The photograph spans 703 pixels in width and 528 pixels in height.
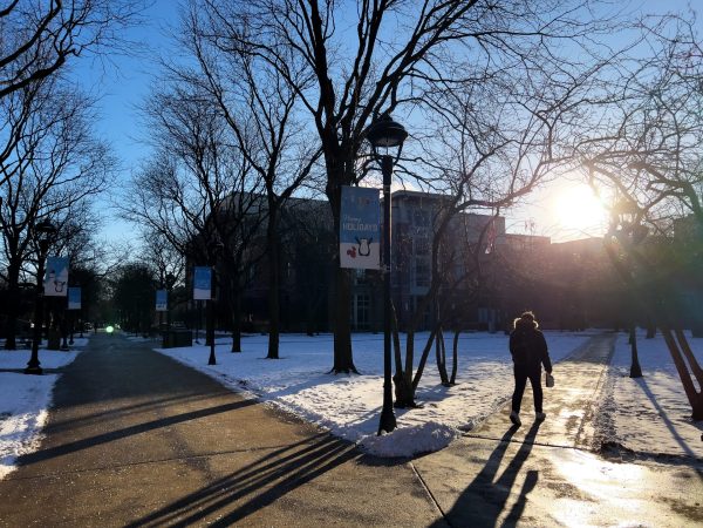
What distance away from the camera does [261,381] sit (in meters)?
14.7

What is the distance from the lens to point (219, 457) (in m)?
6.91

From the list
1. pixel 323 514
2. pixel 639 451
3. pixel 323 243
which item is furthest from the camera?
pixel 323 243

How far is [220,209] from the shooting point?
34938 millimetres

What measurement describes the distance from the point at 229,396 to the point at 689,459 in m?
8.60

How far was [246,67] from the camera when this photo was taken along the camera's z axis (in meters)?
20.0

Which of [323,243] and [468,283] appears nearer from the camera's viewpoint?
[468,283]

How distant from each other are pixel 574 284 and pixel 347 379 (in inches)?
1795

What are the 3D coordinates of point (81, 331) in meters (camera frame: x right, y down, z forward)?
(-32.89, 8.21, 71.56)

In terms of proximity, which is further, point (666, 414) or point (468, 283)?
point (468, 283)

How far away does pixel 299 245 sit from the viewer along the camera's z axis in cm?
5528

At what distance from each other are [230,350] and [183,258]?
103 ft

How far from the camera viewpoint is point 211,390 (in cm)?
1345

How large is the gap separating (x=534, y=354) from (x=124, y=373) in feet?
43.7

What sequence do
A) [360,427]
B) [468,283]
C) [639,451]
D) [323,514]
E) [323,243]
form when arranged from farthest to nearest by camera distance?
[323,243]
[468,283]
[360,427]
[639,451]
[323,514]

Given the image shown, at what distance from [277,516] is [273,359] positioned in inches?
693

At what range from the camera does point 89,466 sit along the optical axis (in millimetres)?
6543

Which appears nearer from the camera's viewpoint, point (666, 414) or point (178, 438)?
point (178, 438)

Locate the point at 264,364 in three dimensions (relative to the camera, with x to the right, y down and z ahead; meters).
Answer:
(-3.00, 3.44, 20.17)

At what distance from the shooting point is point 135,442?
7.71 m

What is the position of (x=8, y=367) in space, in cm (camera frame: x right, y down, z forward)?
(-1181, 357, 2025)

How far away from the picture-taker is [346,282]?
16422mm

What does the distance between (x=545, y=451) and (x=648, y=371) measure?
493 inches
